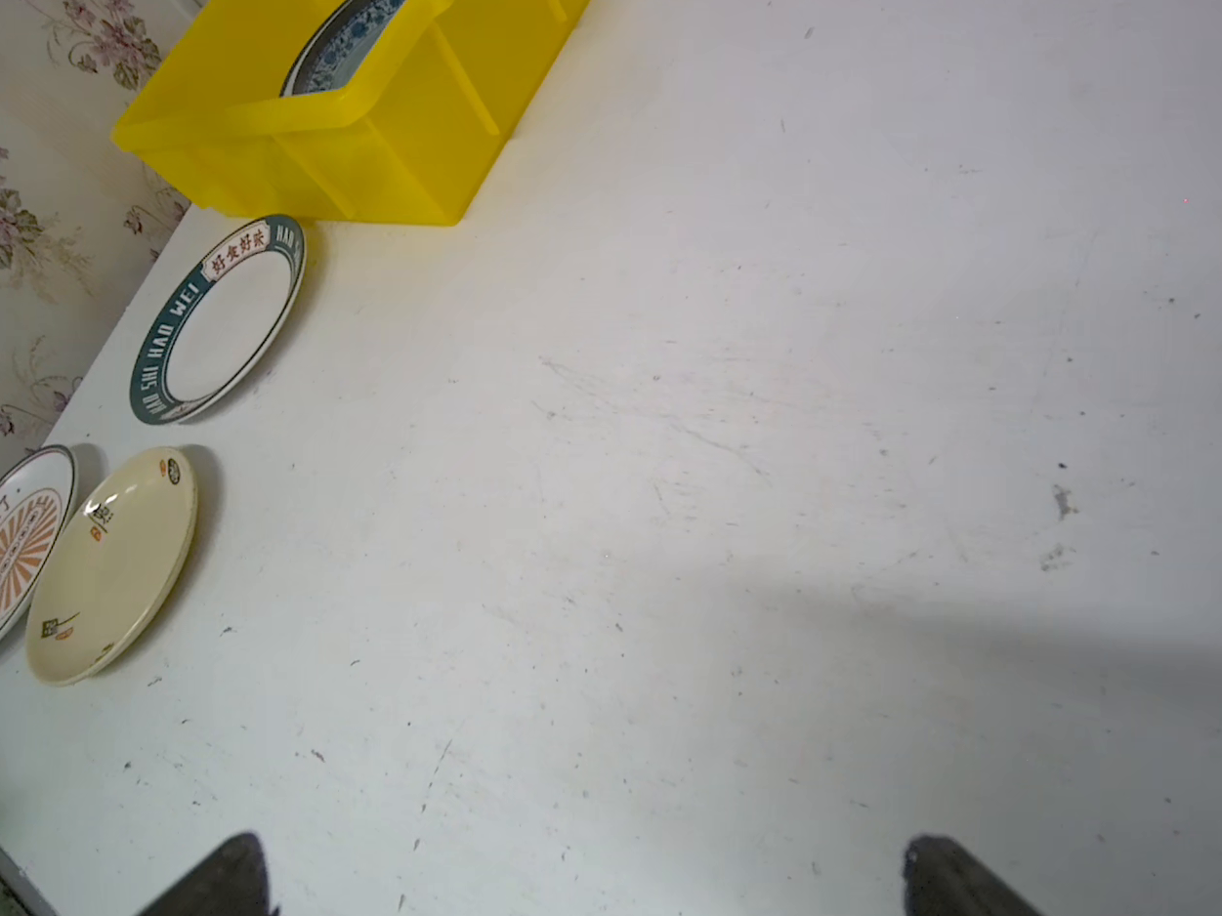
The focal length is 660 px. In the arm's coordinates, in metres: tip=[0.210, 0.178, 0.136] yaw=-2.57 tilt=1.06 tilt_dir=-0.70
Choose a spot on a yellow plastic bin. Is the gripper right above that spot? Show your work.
Yellow plastic bin: pixel (383, 151)
Spot straight below the gripper: (777, 882)
Offset right in the image ≈ -0.157 m
Offset up in the image ≈ 0.344 m
Image right, in the arm's axes = (cos(yaw), sin(yaw)) = (cos(-2.57), sin(-2.57)) = (-0.841, -0.541)
Image up, in the arm's axes = (-sin(yaw), cos(yaw)) = (0.541, -0.841)
Move = offset right × image right + offset up × image up = -0.157 × (-0.841, -0.541) + 0.344 × (0.541, -0.841) = (0.318, -0.204) m
Target = tip + move = (0.210, 0.178) + (0.318, -0.204) = (0.528, -0.026) m
Length of the move = √(0.318² + (-0.204)²) = 0.378 m
Lined up (within 0.02 m)? 0.378 ≥ 0.02, so no
